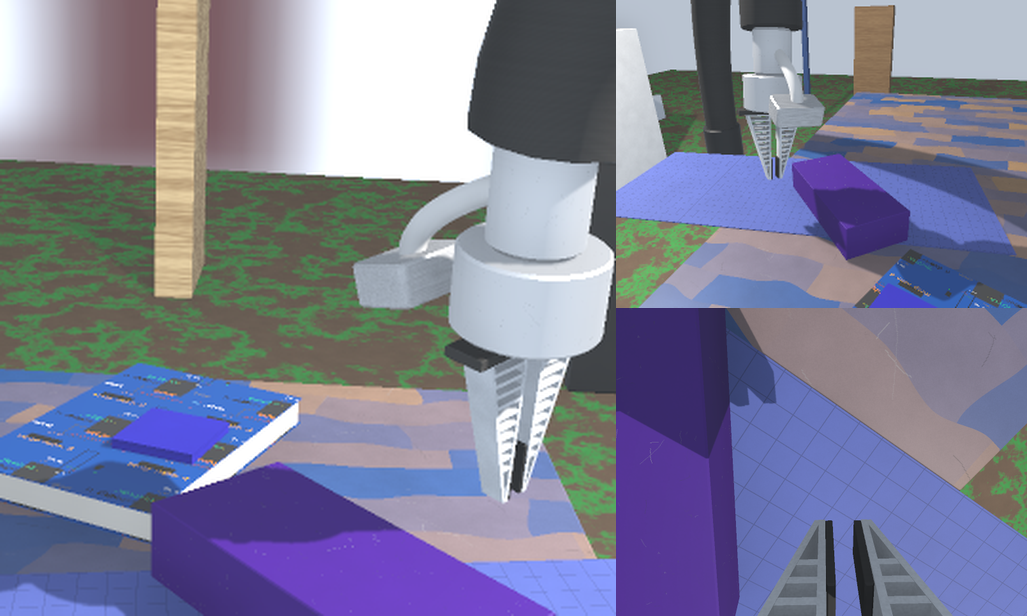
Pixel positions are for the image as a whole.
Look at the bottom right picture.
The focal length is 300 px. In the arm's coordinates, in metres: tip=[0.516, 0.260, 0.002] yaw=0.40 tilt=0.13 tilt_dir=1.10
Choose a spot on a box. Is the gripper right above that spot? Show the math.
Box: pixel (665, 447)
Spot straight below the gripper: (823, 477)
Gap right in the picture ≈ -0.062 m
Gap up in the picture ≈ 0.031 m
Picture right, in the arm's axes = (cos(yaw), sin(yaw)) = (cos(0.40), sin(0.40)) = (0.921, 0.389)
Picture up, in the arm's axes = (-sin(yaw), cos(yaw)) = (-0.389, 0.921)
Move = gap right × picture right + gap up × picture up = -0.062 × (0.921, 0.389) + 0.031 × (-0.389, 0.921) = (-0.069, 0.004) m
New position = tip + move = (0.516, 0.260) + (-0.069, 0.004) = (0.447, 0.264) m
Distance to move = √((-0.069)² + 0.004²) = 0.069 m
Lined up (within 0.02 m)? 0.069 ≥ 0.02, so no
